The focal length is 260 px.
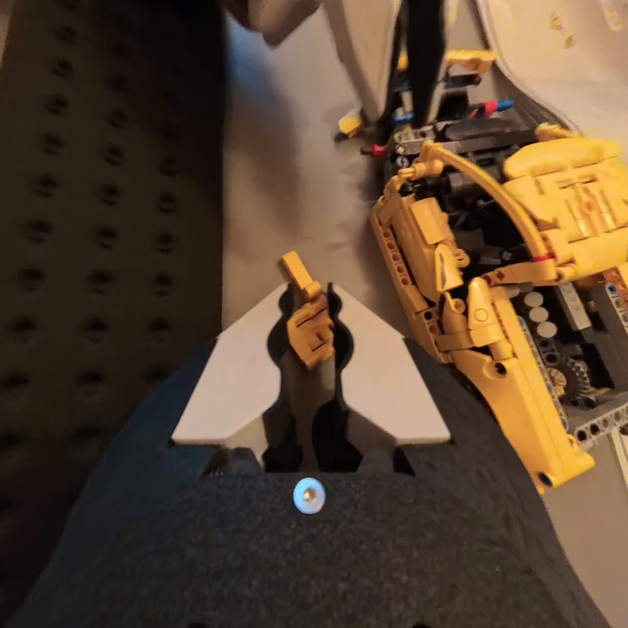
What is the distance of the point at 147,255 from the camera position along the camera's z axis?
4.89 inches

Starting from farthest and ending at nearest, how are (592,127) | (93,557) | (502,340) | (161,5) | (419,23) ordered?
(592,127) → (161,5) → (502,340) → (419,23) → (93,557)

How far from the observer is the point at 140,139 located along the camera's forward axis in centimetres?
13.3

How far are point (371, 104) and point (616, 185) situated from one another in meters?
0.125

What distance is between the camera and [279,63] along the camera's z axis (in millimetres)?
185

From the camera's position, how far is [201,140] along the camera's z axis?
5.75 inches

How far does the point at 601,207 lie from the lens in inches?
4.59

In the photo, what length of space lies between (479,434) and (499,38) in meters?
0.326

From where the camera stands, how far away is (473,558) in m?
0.042

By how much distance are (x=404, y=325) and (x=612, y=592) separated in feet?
0.633

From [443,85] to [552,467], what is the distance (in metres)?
0.222

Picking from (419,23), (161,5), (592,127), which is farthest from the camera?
(592,127)

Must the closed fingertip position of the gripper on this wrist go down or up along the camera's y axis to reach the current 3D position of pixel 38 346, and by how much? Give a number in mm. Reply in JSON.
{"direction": "down", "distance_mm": 28}

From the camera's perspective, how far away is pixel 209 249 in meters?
0.139

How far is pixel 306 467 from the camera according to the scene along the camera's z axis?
0.454ft

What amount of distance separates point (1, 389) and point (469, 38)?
0.382 meters

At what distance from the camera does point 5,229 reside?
0.363 ft

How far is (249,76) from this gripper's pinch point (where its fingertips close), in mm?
154

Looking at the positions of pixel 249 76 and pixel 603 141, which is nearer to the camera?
pixel 603 141

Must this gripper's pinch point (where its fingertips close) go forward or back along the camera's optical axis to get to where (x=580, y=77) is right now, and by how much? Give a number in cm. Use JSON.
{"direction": "forward", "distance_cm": 7.5}

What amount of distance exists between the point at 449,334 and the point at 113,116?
0.202 metres

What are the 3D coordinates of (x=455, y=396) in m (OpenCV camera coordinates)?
(0.040, 0.023, 0.073)

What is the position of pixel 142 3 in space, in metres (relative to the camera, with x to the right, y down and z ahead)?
(-0.096, -0.174, 0.148)

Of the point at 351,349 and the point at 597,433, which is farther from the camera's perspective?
the point at 597,433

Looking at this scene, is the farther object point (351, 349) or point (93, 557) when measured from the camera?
point (351, 349)

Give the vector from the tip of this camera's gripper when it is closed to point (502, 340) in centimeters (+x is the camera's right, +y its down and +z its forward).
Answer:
(8.6, 2.7, -3.4)

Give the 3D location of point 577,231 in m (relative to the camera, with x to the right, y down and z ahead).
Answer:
(0.111, -0.035, 0.112)
